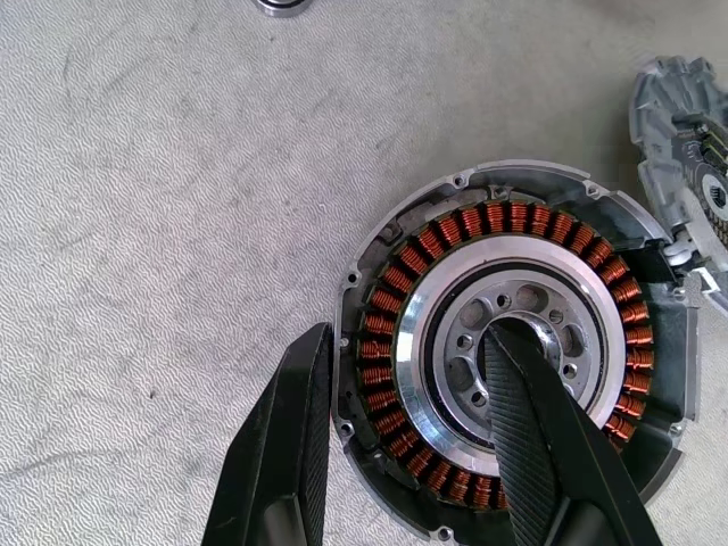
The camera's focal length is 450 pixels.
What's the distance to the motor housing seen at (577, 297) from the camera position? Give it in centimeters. 10.1 cm
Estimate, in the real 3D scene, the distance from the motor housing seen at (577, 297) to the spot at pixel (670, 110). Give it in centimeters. 7.2 cm
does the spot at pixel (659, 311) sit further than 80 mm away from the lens Yes
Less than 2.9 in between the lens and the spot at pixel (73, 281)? No
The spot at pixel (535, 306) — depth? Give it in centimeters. 10.2 cm
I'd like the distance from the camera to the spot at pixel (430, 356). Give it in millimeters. 98 mm
